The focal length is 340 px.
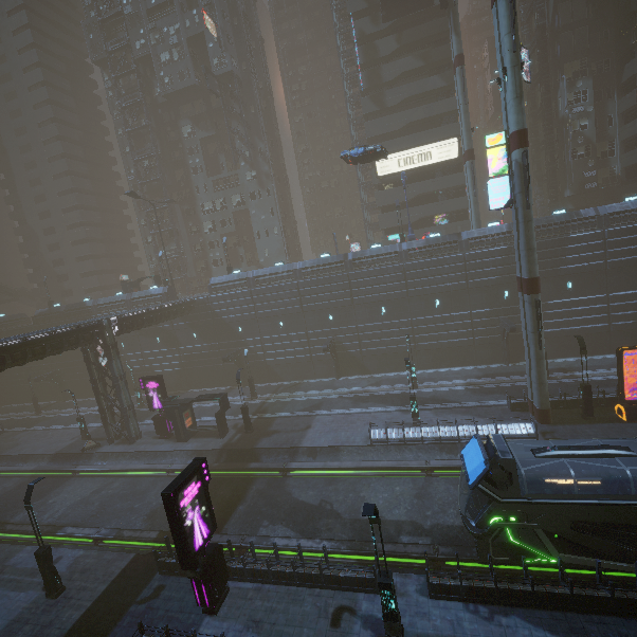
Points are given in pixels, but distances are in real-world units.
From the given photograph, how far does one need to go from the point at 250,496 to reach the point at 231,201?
44.6 metres

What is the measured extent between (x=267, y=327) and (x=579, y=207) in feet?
135

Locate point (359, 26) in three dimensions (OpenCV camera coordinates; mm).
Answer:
(5176, -37012, 42343)

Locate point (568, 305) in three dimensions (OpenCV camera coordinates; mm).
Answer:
(24187, -1295, 32547)

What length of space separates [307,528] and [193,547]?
25.4 ft

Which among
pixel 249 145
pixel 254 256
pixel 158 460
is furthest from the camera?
pixel 254 256

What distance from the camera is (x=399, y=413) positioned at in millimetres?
28652

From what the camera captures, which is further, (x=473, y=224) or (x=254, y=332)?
(x=254, y=332)

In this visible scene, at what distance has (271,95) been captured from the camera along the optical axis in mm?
57536

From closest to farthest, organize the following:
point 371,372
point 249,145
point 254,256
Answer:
1. point 371,372
2. point 249,145
3. point 254,256

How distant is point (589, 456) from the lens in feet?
43.2

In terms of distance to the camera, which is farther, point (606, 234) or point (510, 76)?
point (606, 234)

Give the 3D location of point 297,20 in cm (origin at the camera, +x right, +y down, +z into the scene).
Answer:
(-424, -6144, 6886)

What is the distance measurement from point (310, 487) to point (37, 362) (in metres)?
51.6

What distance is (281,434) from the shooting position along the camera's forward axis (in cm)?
2873

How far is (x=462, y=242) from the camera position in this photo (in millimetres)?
34161

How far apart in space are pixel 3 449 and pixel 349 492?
1530 inches

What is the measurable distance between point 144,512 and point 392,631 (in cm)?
1870

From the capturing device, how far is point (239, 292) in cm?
4102

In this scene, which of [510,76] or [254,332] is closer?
[510,76]

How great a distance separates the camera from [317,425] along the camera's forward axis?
29059mm

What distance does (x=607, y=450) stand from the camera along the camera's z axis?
42.8 feet

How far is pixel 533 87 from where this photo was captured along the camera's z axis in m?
42.7
